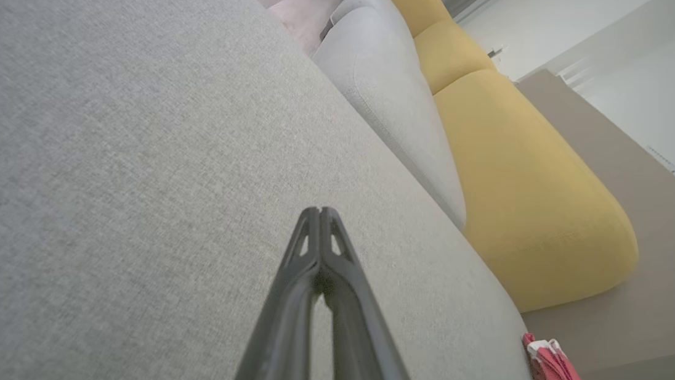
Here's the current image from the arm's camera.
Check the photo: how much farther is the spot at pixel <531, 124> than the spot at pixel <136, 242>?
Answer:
96.6 centimetres
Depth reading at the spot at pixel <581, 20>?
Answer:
183.4 centimetres
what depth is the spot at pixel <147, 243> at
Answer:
13.5 centimetres
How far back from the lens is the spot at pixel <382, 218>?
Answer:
31.6 centimetres
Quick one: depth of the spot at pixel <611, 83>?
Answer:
164.8 centimetres
